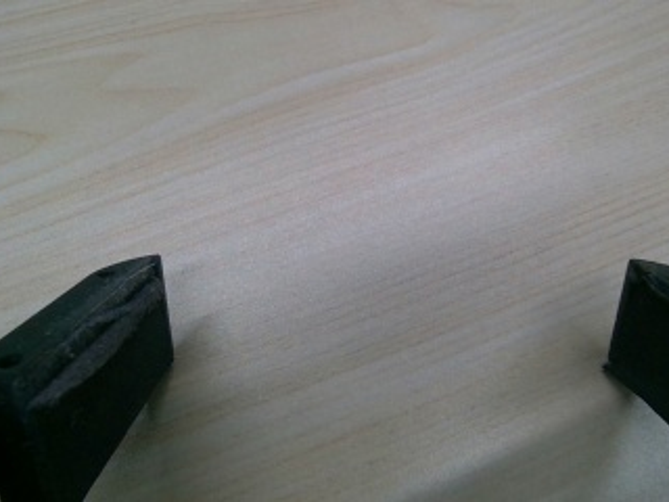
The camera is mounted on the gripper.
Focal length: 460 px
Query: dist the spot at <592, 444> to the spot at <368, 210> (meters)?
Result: About 0.076 meters.
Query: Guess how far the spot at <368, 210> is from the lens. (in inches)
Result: About 4.8 inches.
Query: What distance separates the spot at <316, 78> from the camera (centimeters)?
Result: About 14.6 centimeters.
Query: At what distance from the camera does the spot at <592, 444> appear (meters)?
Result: About 0.098 meters.
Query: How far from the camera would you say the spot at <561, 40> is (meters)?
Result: About 0.152 meters.
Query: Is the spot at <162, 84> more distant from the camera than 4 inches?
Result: Yes.
